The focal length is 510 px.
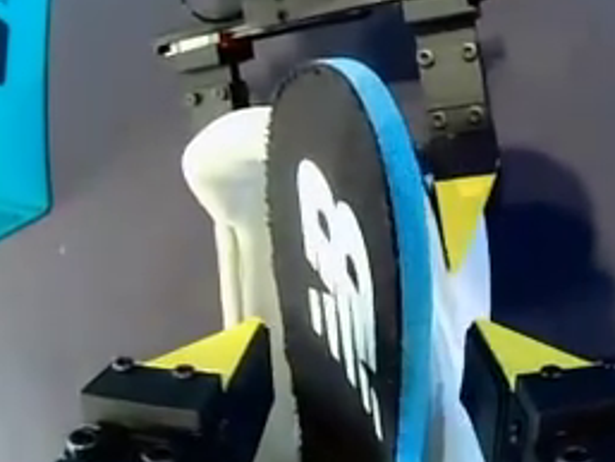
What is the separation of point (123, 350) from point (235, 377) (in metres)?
0.21

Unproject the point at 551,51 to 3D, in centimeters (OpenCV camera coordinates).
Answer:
(11.2, -8.0, 20.3)

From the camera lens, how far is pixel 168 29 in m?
0.29

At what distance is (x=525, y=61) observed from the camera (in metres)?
0.21

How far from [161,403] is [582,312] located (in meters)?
0.18

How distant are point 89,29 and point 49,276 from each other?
177mm

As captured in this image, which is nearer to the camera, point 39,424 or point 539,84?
point 539,84

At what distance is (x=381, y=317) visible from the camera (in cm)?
8.8

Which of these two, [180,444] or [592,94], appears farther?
[592,94]

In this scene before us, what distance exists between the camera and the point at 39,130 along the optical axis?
0.32 metres

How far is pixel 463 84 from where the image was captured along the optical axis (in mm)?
148

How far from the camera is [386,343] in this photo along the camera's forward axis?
8.8 cm

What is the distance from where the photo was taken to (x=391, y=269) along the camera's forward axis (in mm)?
82

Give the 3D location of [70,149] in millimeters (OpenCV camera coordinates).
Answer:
(-163, -48, 318)

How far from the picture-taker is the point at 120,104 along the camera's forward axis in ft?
0.99

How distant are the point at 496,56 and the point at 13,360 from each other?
0.38 meters

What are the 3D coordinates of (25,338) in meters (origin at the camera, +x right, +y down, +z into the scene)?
(-0.204, 0.086, 0.321)

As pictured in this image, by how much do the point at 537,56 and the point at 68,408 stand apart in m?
0.35

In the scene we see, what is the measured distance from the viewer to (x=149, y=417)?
0.08m

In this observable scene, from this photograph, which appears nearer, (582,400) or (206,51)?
(582,400)

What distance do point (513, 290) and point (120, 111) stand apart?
0.25m

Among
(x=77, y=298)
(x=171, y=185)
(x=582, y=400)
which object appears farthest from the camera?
(x=77, y=298)

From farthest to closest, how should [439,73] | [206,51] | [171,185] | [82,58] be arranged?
1. [82,58]
2. [171,185]
3. [206,51]
4. [439,73]
